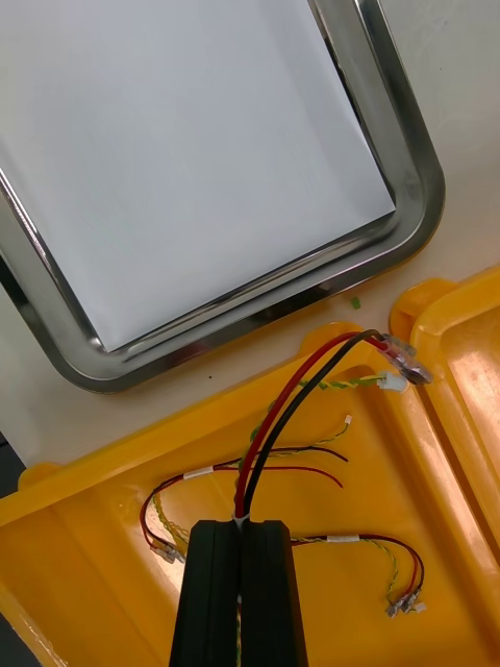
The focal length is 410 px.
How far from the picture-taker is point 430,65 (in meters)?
0.230

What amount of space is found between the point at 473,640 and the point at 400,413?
0.784ft

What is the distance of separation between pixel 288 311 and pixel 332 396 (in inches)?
3.03

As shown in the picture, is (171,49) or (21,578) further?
(21,578)

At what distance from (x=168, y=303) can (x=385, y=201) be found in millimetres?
151

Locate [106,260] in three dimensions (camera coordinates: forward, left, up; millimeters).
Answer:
(271, 89, 48)

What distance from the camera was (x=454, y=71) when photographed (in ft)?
0.753

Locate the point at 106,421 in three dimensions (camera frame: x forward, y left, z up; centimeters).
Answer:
(30.7, 10.0, -6.6)

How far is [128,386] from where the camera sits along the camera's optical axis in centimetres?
26.4

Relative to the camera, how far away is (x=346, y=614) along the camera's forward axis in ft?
1.080

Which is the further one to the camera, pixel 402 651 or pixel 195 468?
pixel 402 651

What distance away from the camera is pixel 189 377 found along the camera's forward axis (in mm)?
293

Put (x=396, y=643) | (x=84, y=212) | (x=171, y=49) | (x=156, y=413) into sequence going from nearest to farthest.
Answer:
(x=171, y=49) → (x=84, y=212) → (x=156, y=413) → (x=396, y=643)

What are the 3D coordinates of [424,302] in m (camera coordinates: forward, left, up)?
(0.247, -0.111, 0.018)

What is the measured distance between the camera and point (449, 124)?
0.777ft

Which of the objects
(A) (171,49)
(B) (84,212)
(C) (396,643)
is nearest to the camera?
(A) (171,49)

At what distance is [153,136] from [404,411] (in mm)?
220

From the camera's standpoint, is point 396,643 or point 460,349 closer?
point 460,349

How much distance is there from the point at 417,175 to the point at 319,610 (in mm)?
330

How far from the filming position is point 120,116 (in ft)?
0.812

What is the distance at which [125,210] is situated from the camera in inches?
10.30

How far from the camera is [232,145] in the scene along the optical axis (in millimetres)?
246

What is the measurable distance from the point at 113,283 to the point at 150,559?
0.224 metres
